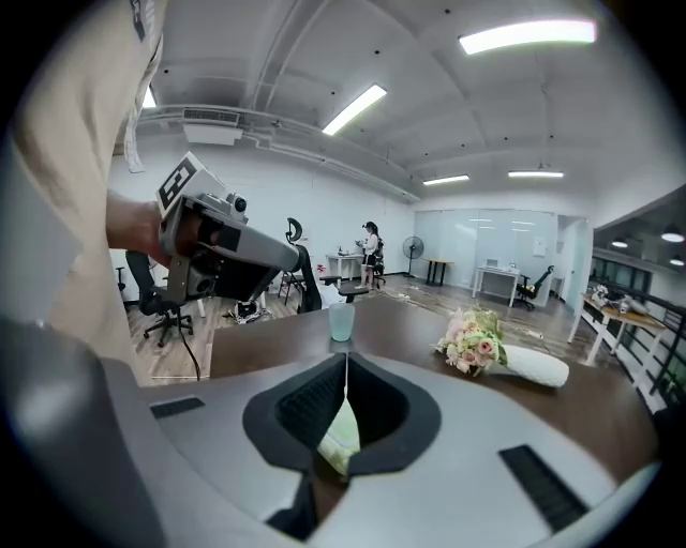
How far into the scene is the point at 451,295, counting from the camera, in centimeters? 351.9 centimeters
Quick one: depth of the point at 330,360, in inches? 3.8 inches
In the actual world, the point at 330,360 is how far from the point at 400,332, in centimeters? 48.9 centimeters
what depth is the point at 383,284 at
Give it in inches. 172.5 inches
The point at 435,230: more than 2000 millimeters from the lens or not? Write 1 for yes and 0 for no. 1
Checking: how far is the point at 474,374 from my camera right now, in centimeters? 30.0 centimeters
